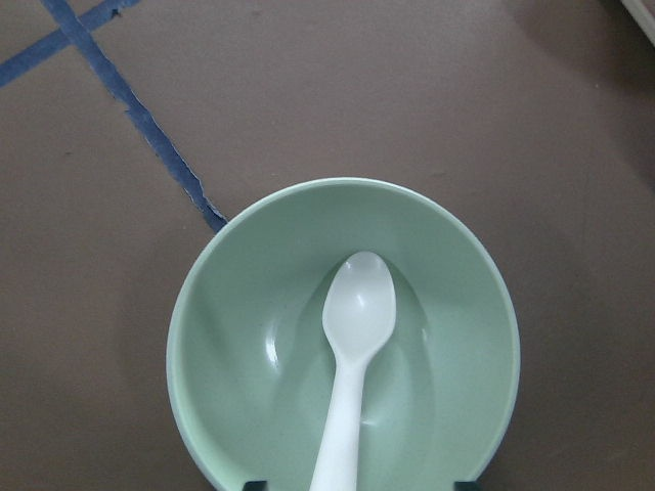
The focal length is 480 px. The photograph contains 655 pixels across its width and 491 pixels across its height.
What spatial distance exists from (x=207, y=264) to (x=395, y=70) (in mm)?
149

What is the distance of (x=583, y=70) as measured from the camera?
0.873 feet

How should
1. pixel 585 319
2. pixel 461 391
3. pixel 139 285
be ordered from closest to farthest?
pixel 461 391
pixel 139 285
pixel 585 319

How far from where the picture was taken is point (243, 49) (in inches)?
9.55

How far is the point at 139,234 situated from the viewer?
22.7 cm

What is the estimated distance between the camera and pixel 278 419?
215 millimetres

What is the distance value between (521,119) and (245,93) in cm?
14.8

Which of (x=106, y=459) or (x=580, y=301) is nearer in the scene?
(x=106, y=459)

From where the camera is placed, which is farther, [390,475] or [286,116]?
[286,116]

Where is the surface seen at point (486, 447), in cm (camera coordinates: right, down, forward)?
(6.1, 7.7, 18.4)

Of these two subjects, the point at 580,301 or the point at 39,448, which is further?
the point at 580,301

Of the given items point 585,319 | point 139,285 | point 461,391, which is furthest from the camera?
point 585,319

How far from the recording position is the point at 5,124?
0.224 metres

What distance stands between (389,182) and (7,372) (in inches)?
7.91

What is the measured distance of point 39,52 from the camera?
0.752ft

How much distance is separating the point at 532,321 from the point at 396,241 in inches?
3.63

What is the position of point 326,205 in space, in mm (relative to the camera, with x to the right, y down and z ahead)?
(0, -18, 196)

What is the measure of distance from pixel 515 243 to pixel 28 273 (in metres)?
0.240

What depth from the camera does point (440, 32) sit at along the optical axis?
257 millimetres

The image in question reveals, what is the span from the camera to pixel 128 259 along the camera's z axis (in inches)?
8.89

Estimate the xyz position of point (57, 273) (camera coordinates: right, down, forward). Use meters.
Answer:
(-0.126, 0.012, 0.221)

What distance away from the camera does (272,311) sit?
22.4 cm

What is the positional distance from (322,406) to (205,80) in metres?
0.170
